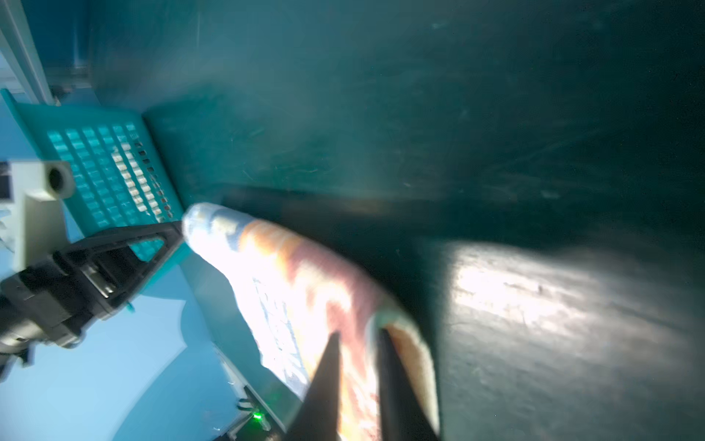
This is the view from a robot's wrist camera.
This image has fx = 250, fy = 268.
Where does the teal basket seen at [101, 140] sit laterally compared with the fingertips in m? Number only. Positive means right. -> -0.29
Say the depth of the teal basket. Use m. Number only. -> 0.29
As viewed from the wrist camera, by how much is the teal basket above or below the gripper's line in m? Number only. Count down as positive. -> -0.02
